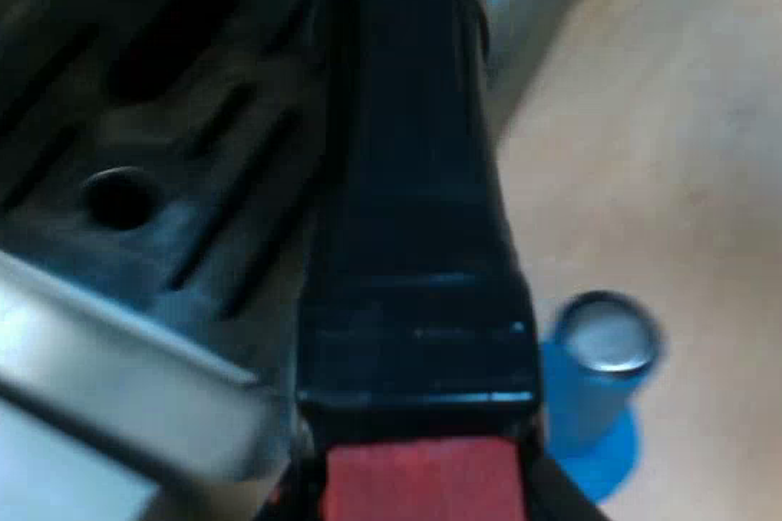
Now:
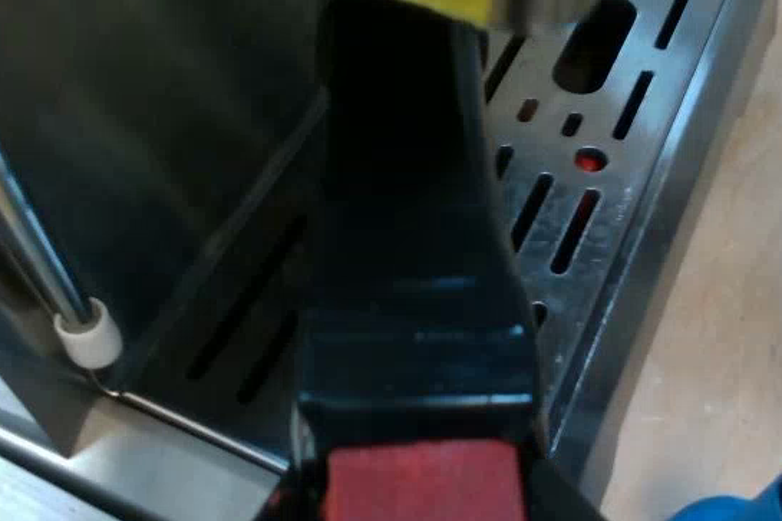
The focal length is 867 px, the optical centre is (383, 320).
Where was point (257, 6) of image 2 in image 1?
out of view
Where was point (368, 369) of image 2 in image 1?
moved
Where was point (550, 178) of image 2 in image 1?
out of view
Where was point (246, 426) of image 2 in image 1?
[5, 235]
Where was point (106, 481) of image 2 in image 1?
out of view
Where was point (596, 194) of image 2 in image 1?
hidden
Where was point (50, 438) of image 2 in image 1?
out of view
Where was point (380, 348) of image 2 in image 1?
moved
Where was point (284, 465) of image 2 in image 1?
on the gripper
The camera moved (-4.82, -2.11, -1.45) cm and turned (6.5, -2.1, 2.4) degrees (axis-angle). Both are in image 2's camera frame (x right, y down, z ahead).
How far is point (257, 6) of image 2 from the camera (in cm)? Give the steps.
In image 1: out of view, so can't triangulate
Estimated depth ≈ 24.6 cm
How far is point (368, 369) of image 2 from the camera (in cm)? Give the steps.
In image 1: it moved, so can't triangulate
Estimated depth ≈ 8.8 cm
